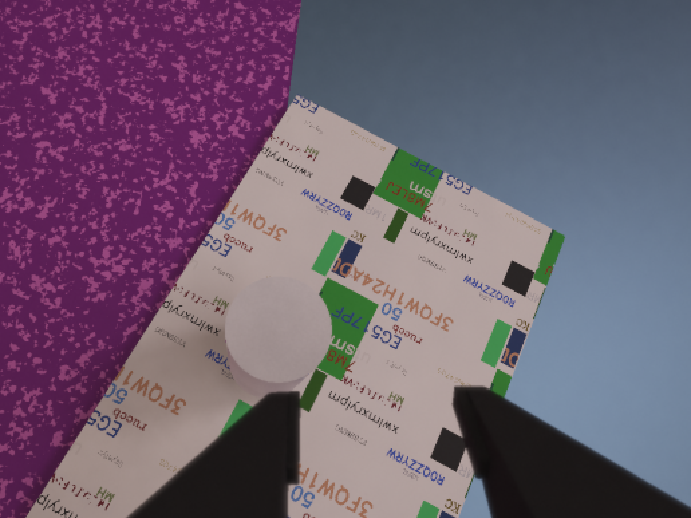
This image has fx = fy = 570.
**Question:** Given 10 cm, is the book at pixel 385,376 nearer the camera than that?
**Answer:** No.

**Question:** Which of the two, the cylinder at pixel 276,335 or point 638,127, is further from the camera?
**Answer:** It's point 638,127.

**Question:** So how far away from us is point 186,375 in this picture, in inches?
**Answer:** About 9.6 in.

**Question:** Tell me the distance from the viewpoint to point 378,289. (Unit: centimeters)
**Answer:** That's 27.0 cm.

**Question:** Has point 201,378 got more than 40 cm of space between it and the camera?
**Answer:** No.

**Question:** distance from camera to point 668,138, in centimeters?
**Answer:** 34.0 cm or so.

